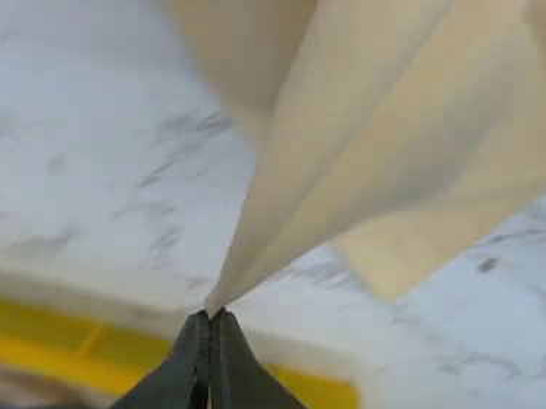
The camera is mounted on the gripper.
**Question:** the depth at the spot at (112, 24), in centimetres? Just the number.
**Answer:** 29.7

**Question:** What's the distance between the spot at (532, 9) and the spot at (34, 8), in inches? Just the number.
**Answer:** 9.3

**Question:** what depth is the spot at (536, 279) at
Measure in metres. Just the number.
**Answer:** 0.311

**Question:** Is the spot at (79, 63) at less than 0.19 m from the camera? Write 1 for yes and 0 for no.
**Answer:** 0

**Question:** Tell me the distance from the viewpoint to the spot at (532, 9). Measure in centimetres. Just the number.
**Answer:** 24.6

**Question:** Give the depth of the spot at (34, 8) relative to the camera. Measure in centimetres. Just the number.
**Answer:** 30.0

